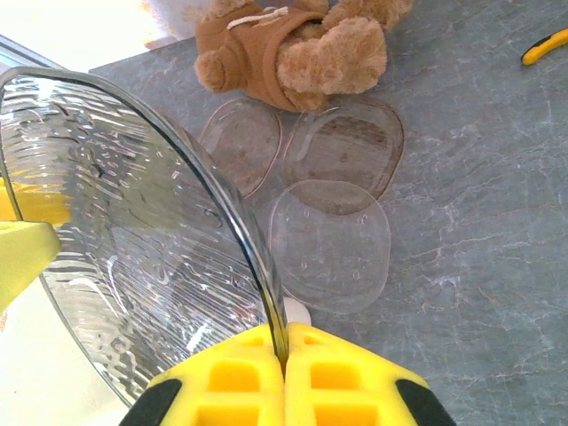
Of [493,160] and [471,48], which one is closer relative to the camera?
[493,160]

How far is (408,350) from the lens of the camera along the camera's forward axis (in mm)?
349

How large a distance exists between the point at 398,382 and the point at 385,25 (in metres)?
0.376

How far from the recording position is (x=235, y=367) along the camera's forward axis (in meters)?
0.071

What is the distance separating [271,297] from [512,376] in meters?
0.331

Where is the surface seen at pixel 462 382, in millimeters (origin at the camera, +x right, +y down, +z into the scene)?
(164, 161, 321)

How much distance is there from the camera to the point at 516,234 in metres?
0.321

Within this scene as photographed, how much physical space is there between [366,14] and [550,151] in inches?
8.69

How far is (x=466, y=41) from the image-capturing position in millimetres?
375

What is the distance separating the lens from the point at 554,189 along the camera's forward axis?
1.026ft

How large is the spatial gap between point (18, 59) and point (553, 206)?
93.7 centimetres

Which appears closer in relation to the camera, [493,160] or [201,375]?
[201,375]

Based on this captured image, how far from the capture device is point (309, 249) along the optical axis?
42.3 cm

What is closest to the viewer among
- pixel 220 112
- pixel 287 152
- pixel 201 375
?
pixel 201 375

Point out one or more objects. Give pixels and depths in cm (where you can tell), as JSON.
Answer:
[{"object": "clear ribbed plate", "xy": [134, 204]}, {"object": "teddy bear", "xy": [293, 45], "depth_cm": 36.7}]

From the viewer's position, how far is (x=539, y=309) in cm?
30.3

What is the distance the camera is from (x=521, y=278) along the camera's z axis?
0.313m

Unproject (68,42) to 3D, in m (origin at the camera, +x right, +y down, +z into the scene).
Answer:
(-0.429, -0.329, 0.674)
